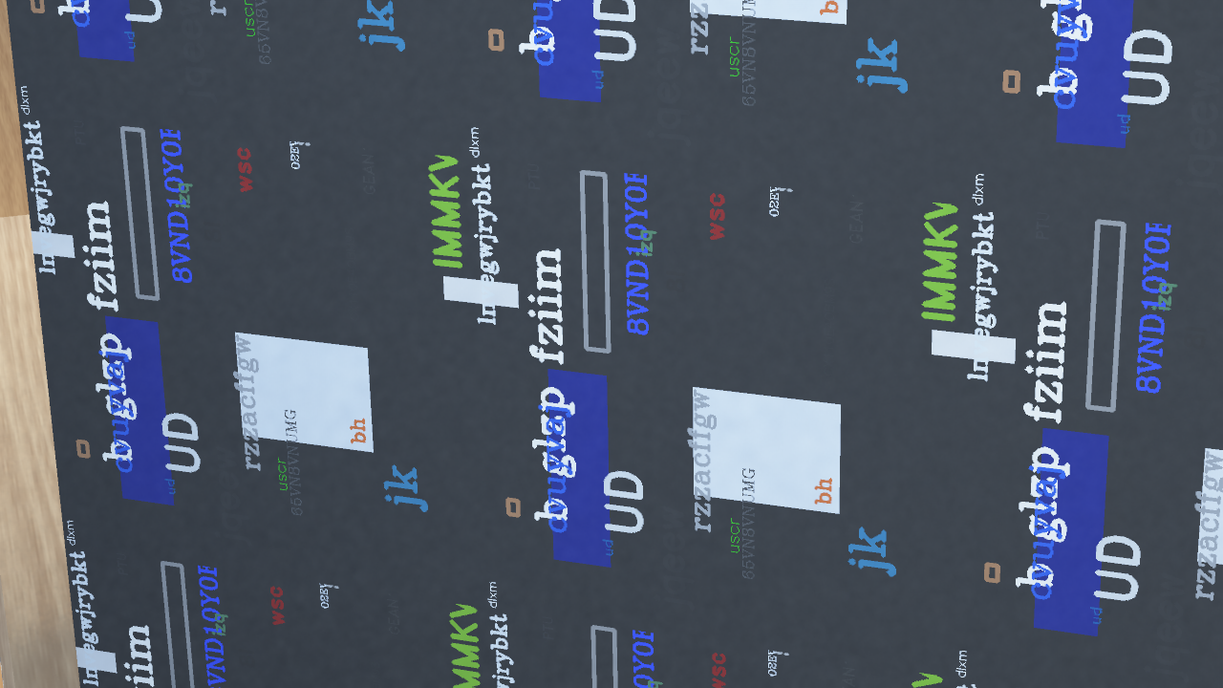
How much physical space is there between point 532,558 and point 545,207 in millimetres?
46

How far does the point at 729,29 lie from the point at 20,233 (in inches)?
18.18

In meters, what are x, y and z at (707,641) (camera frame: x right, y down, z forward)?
(0.012, 0.036, 0.329)

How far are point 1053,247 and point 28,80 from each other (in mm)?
125

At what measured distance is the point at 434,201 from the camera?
31.9 cm

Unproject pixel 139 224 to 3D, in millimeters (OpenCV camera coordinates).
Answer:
(-57, -15, 333)

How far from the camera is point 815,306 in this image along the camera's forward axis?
0.308 m

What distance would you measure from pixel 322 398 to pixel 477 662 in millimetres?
38

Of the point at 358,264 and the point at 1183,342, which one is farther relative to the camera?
the point at 358,264

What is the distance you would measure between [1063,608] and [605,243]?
0.067 m

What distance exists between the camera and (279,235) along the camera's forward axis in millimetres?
327

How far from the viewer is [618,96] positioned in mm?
306

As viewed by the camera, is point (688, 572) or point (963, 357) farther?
point (688, 572)

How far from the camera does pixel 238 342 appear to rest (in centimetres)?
33.5

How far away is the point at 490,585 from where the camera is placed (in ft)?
1.104

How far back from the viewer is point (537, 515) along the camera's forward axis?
330mm

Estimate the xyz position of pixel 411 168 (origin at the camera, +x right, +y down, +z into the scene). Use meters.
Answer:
(-0.023, -0.020, 0.318)

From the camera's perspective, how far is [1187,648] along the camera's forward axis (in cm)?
30.9

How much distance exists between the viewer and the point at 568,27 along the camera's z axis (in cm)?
30.5

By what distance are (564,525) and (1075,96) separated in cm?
8.3
